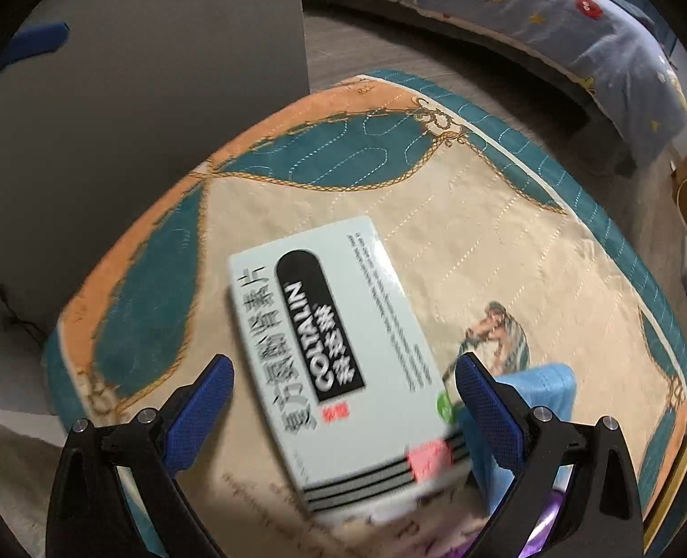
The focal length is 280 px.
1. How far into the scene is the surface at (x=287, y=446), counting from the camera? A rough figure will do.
Roughly 9 cm from the viewpoint.
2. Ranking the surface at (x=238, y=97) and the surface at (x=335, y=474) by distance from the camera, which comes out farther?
The surface at (x=238, y=97).
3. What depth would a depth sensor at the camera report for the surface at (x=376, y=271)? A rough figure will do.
About 12 cm.
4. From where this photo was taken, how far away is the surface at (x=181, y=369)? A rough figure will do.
Its depth is about 12 cm.
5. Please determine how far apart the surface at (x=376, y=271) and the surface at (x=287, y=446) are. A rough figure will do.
Roughly 8 cm.
